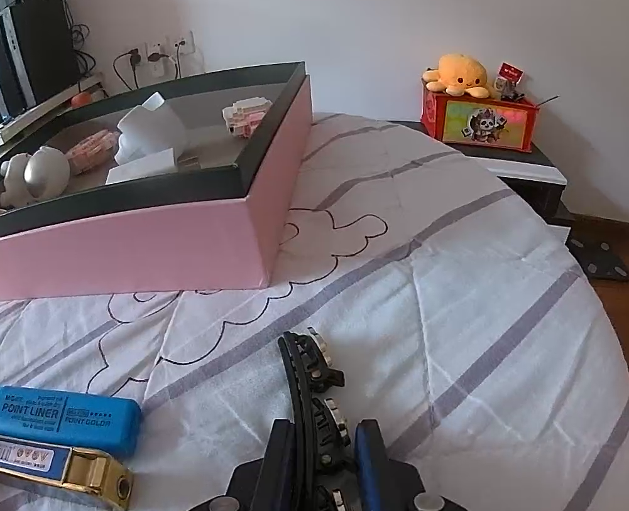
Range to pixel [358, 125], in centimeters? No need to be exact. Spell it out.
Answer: Thirty-two centimetres.
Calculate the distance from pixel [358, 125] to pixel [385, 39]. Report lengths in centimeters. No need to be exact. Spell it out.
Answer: Ninety-eight centimetres.
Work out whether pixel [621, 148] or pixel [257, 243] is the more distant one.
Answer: Pixel [621, 148].
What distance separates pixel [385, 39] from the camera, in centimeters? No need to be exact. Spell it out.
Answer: One hundred eight centimetres.
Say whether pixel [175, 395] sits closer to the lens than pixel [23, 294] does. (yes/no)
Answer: Yes.
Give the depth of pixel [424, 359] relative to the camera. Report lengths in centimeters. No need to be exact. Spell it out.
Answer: Thirteen centimetres.
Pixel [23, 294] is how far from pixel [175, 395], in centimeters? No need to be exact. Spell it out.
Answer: Fourteen centimetres.
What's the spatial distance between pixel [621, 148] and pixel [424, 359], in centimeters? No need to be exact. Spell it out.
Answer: One hundred sixty-three centimetres.
